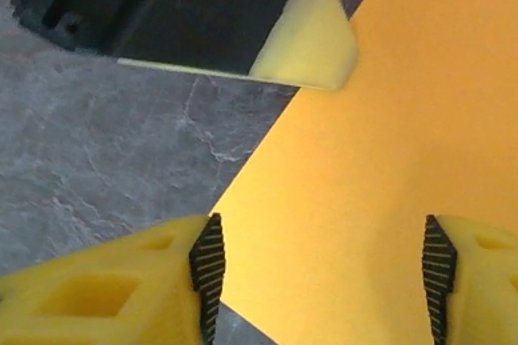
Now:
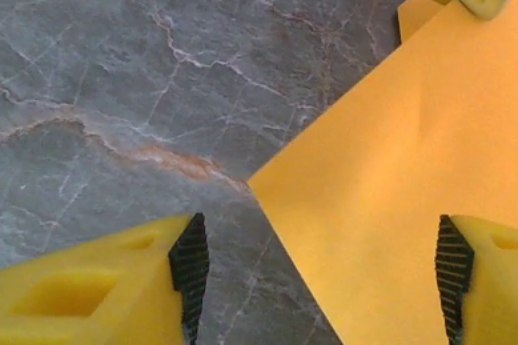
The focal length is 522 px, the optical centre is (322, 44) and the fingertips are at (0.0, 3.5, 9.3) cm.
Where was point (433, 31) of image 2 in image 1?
[301, 103]
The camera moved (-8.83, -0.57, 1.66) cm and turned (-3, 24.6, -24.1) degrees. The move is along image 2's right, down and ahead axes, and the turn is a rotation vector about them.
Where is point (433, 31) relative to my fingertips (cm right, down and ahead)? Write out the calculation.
Same point in image 1: (301, 103)
Lens distortion: small
With the camera's turn undone = (301, 103) rotated by (3, -24.6, 24.1) degrees = (44, 15)
Parallax in x = 44 - 433 = -389 px
Pixels from centre = 44 - 322 = -278 px
Depth = (focal length * move right - pixels from centre * move ahead) / parallax = (522 * (-8.83) - (-278) * 1.66) / (-389) = (-4609.26 - (-461.48)) / (-389) = -4147.78 / (-389) = 10.7 cm
Right of the camera = (x - centre x) * depth / focal length = (433 - 322) * 10.7 / 522 = 2.3 cm
Down from the camera = (y - centre y) * depth / focal length = (31 - 44) * 10.7 / 522 = -0.3 cm
From the fingertips = (right, down, depth) - fingertips = (2.3, -0.3, 10.7) - (0.0, 3.5, 9.3) = (2.3, -3.8, 1.4) cm
Would the fingertips close on that exact spot? no
